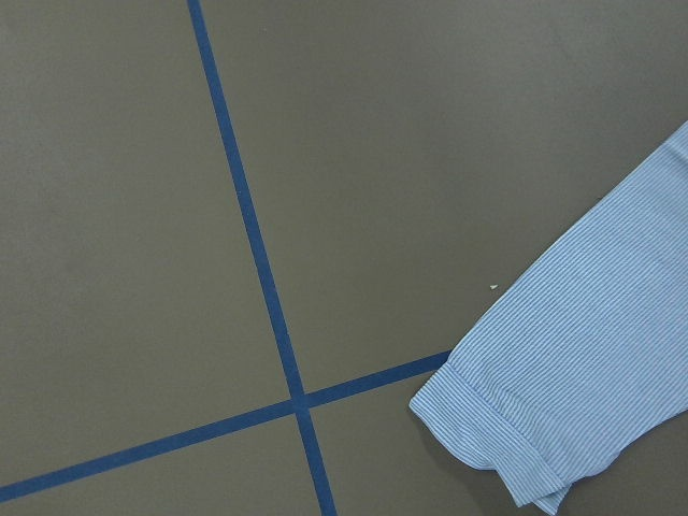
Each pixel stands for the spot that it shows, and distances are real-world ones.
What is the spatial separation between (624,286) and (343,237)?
0.207 metres

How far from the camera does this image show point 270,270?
374 mm

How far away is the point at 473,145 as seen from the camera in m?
0.390

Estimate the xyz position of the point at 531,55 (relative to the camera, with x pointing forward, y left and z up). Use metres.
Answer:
(0.404, -0.151, 0.167)

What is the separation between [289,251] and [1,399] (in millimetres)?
234

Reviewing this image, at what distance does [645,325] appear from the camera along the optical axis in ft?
1.168

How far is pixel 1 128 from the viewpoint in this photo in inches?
15.92

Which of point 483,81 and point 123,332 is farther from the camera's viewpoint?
point 483,81

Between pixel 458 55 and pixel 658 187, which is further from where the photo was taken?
pixel 458 55

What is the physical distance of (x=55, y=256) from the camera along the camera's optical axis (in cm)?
38.0

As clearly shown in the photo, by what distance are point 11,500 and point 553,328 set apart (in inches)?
15.72

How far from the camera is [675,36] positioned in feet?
1.328

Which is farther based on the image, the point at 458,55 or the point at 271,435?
the point at 458,55

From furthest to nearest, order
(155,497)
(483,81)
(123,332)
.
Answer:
(483,81)
(123,332)
(155,497)

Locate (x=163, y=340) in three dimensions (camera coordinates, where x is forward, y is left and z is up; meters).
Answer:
(0.365, 0.132, -0.058)

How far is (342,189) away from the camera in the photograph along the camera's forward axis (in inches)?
15.18

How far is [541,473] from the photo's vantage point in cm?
32.9

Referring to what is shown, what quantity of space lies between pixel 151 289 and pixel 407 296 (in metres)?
0.191

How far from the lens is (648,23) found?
40.8cm

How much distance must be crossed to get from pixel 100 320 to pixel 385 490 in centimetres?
23.8

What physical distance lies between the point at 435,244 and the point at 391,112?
0.370ft

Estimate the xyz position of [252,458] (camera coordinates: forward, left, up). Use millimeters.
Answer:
(347, 64, -137)

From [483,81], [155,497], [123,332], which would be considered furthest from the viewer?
[483,81]
